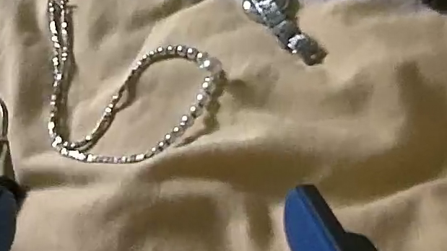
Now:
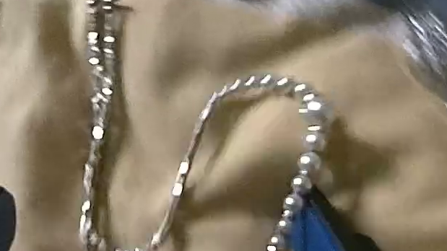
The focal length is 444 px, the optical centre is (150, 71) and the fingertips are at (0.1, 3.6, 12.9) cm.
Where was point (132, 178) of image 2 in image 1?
[77, 95]
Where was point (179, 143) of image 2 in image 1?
[105, 72]
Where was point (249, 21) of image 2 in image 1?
out of view
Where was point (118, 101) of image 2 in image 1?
[69, 57]
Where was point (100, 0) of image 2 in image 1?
[57, 2]
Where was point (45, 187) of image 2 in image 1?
[23, 107]
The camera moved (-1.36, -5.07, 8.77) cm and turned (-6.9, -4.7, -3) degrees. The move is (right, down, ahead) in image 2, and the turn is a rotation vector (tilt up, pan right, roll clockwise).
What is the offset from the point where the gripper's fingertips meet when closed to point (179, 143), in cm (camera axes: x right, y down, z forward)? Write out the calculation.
Match in image 1: (105, 72)
Lens distortion: small
Corrected for the turn = (105, 72) rotated by (6.9, 4.7, 3) degrees = (143, 17)
Shift in y = 17 - 143 = -126 px
Pixels from centre = 17 - 71 = -54 px
Depth = (focal length × move down - pixels from centre × move ahead) / shift = (444 × (-5.07) - (-54) × 8.77) / (-126) = (-2251.08 - (-473.58)) / (-126) = -1777.5 / (-126) = 14.1 cm
Right of the camera = (x - centre x) × depth / focal length = (179 - 150) × 14.1 / 444 = 0.9 cm
Down from the camera = (y - centre y) × depth / focal length = (143 - 71) × 14.1 / 444 = 2.3 cm
From the fingertips = (right, down, depth) - fingertips = (0.9, 2.3, 14.1) - (0.1, 3.6, 12.9) = (0.8, -1.3, 1.2) cm
Would the fingertips close on that exact spot? maybe
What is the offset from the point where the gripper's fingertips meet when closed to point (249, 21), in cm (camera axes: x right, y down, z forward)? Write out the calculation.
Match in image 1: out of view, so can't triangulate
Estimated depth ≈ 14.5 cm
Right of the camera = (x - centre x) × depth / focal length = (249 - 150) × 14.5 / 444 = 3.2 cm
Down from the camera = (y - centre y) × depth / focal length = (21 - 71) × 14.5 / 444 = -1.6 cm
From the fingertips = (right, down, depth) - fingertips = (3.2, -1.6, 14.5) - (0.1, 3.6, 12.9) = (3.1, -5.2, 1.6) cm
Would the fingertips close on that exact spot? no
